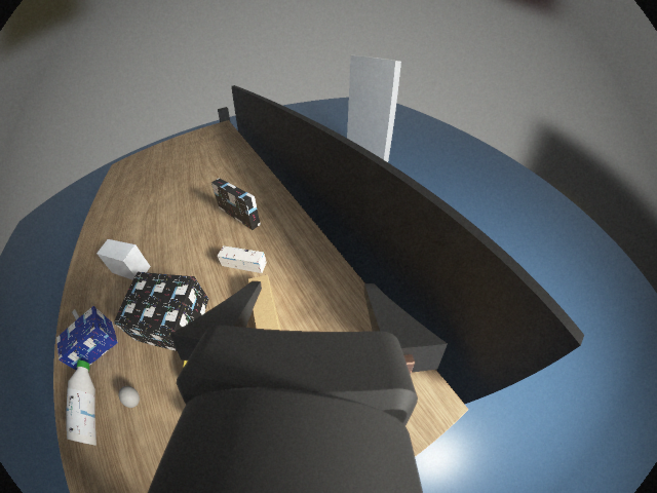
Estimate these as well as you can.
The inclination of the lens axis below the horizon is 46 deg.
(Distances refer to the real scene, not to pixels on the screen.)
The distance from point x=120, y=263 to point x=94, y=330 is 17.0 centimeters.
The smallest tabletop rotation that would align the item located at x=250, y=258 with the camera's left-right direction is 10 deg.
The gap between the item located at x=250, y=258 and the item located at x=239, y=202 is 8.9 centimeters.
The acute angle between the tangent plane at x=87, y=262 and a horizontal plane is 0 deg.
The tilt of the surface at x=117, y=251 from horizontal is 0 deg.
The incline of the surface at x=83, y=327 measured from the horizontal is 0 deg.
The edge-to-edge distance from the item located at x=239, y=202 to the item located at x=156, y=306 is 20.4 centimeters.
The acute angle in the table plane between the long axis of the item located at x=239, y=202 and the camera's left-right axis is 37 deg.
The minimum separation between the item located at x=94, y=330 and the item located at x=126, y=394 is 11.5 centimeters.
